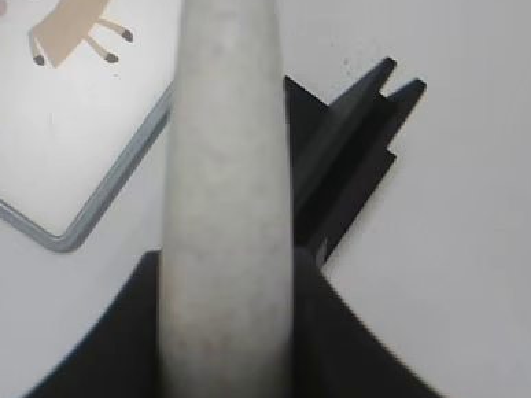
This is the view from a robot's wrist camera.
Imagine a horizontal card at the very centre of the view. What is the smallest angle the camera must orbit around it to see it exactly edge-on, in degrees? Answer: 83
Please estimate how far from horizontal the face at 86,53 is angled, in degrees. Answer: 0
